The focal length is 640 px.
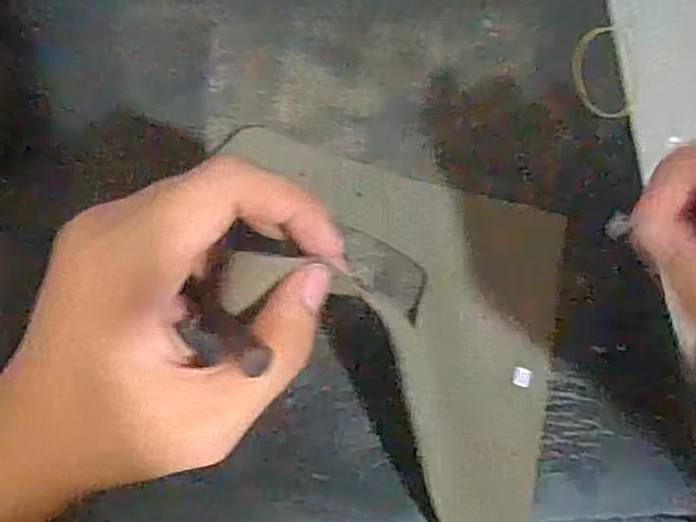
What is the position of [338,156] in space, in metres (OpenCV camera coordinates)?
(-0.005, -0.048, 0.289)

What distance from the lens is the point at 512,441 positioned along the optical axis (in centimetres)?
27.4

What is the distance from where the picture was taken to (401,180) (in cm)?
29.1

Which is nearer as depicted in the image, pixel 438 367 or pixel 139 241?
pixel 139 241

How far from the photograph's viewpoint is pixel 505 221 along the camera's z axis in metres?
0.30

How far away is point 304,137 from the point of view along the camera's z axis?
28.7cm

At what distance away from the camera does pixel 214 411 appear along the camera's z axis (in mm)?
197

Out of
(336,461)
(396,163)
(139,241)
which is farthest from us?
(396,163)

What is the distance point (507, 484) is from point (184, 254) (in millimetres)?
168

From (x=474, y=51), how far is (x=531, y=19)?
3.4cm

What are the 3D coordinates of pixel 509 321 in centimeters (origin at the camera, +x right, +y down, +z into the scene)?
(6.8, 2.5, 28.5)

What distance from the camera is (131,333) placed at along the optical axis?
0.18 m

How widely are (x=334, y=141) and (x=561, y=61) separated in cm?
11.8

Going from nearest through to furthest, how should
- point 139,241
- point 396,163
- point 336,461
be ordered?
point 139,241 < point 336,461 < point 396,163

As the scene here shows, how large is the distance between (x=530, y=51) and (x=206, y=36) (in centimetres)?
15.5

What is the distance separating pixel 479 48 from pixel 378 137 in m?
0.07

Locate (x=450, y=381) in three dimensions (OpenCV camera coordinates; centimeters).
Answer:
(4.1, 4.9, 27.3)

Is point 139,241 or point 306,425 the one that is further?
point 306,425

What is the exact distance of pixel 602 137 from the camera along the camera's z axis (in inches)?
12.16

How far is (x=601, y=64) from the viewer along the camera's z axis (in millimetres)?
322

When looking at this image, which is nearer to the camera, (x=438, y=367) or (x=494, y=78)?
(x=438, y=367)

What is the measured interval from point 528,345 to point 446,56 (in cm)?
14.0

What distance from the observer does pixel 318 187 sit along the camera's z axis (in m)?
0.28
